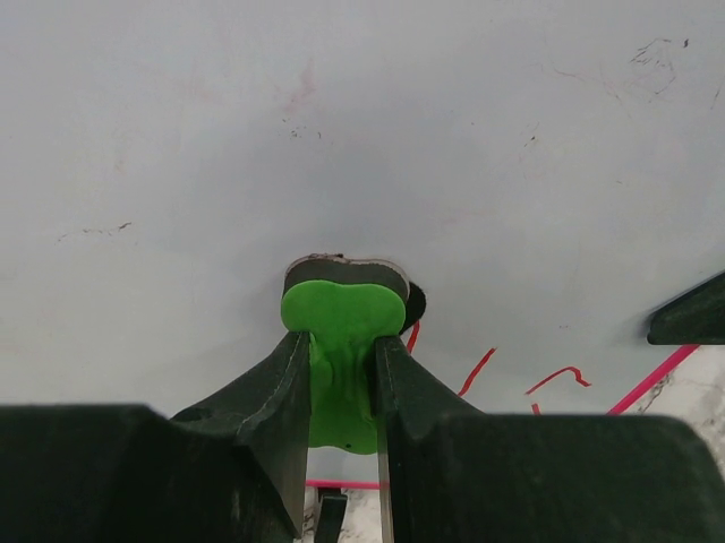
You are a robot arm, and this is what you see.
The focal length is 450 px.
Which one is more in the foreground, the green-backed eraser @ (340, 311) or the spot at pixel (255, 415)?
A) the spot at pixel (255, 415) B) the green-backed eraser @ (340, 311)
A)

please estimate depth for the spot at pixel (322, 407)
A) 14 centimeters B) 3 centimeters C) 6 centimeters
A)

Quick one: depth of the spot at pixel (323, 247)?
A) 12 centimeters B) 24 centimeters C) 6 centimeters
A)

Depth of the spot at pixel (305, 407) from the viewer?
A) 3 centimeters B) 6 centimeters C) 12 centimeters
C)

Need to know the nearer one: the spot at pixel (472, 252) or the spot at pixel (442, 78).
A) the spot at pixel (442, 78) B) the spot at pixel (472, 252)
A)

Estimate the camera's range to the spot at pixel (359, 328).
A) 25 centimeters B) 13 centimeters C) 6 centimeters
B)

